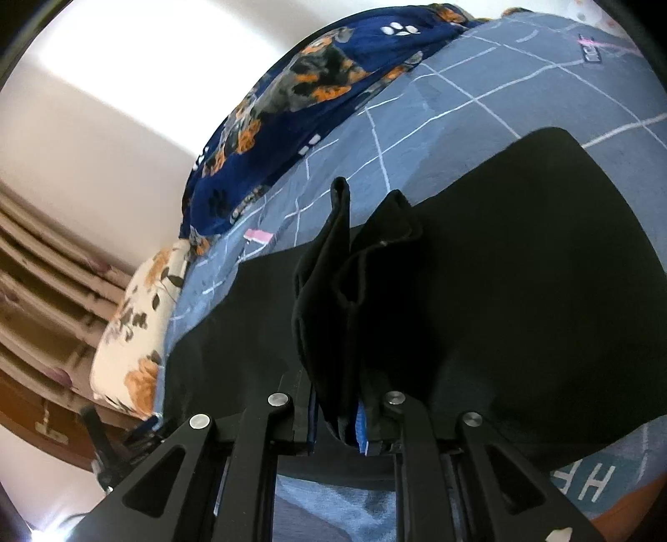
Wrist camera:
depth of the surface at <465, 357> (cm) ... 10.5
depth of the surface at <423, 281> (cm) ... 13.8
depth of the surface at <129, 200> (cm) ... 63.6
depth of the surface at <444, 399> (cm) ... 10.3
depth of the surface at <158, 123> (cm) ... 45.3
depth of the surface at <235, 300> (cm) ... 28.3
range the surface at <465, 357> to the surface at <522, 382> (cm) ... 3.2
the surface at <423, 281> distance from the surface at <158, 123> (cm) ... 72.5
